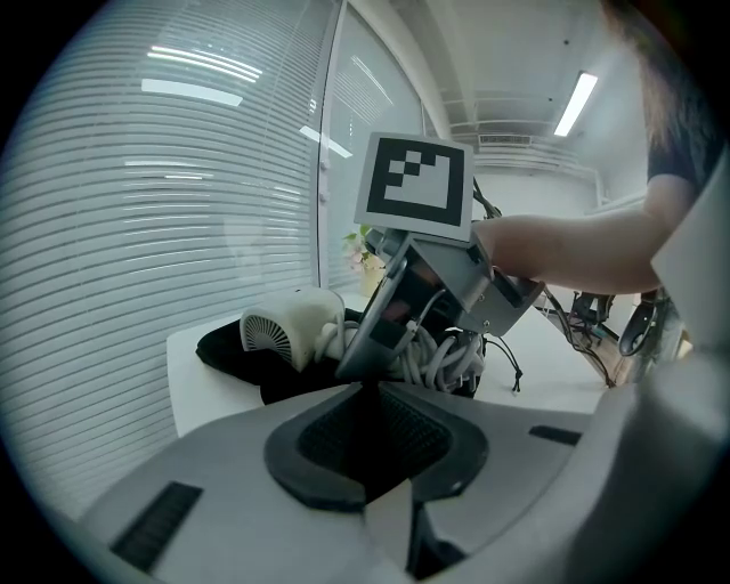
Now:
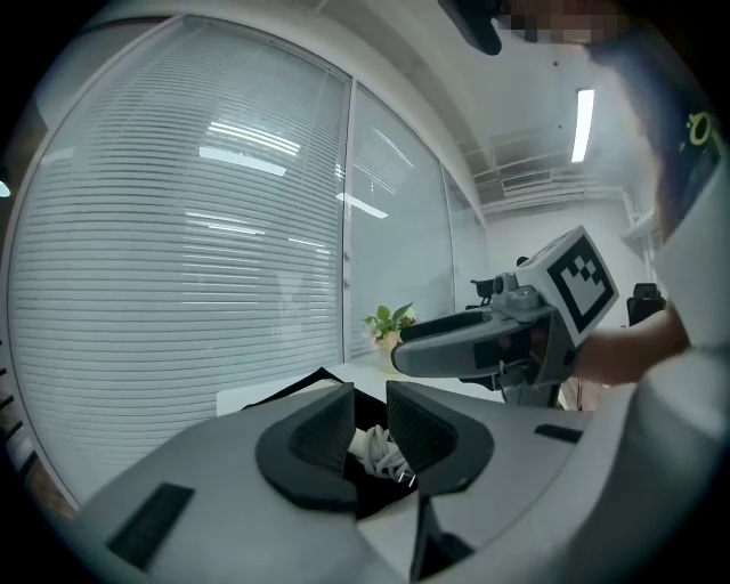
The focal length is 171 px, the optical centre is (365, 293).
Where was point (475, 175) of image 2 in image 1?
[452, 124]
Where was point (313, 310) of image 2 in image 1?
[284, 231]
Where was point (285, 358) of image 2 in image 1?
[253, 290]
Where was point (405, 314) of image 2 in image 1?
hidden
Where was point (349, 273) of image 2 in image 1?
[327, 190]
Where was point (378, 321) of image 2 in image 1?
[363, 240]
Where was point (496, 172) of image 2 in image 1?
[475, 126]
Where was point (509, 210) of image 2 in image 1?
[481, 167]
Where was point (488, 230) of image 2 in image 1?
hidden
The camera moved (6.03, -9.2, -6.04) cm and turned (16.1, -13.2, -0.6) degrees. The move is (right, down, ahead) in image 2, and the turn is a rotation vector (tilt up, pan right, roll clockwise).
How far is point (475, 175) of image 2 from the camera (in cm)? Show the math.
Match in image 1: (452, 124)
Lens distortion: too large to triangulate
Depth ≈ 245.3 cm
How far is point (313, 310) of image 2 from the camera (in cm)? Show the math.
Match in image 1: (284, 231)
Lens distortion: too large to triangulate
Depth ≈ 53.1 cm
